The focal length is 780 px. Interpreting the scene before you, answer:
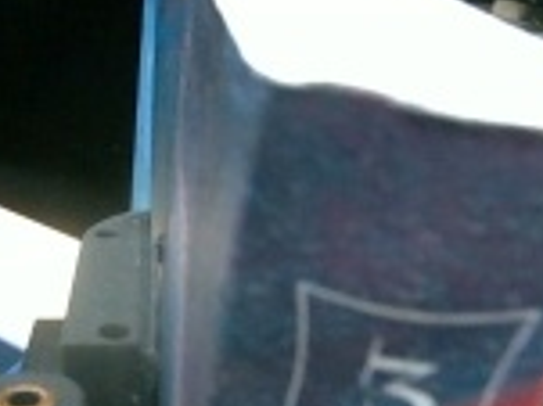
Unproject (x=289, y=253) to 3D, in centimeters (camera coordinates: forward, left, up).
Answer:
(4.9, -0.1, -0.3)

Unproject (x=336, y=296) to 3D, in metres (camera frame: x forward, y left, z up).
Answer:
(0.051, -0.004, -0.006)

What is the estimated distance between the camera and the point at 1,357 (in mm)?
329

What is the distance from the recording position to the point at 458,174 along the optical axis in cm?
4.7

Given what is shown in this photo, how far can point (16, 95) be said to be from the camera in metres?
1.322

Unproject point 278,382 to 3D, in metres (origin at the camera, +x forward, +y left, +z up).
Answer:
(0.053, 0.000, -0.012)

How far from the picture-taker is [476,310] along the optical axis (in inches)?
2.01

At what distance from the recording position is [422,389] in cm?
5.4

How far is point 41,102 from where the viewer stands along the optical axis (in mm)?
1314

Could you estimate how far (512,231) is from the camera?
4.9 cm

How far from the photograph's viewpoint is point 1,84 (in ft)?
4.337

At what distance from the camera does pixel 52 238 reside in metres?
0.602
